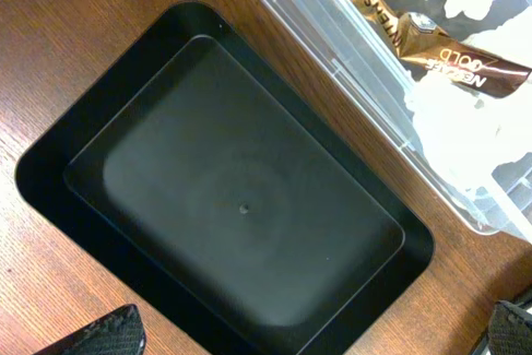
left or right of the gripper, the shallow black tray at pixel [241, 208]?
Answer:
left
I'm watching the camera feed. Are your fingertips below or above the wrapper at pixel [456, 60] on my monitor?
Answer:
below
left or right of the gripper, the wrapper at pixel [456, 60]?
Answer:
right
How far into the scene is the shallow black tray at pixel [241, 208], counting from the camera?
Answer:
29.9 cm
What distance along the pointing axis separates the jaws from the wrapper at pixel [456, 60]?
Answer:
22.0 cm
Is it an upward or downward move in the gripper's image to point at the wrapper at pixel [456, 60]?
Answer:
up
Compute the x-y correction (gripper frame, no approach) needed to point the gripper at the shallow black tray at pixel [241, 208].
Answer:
left 6.4 cm, down 6.7 cm
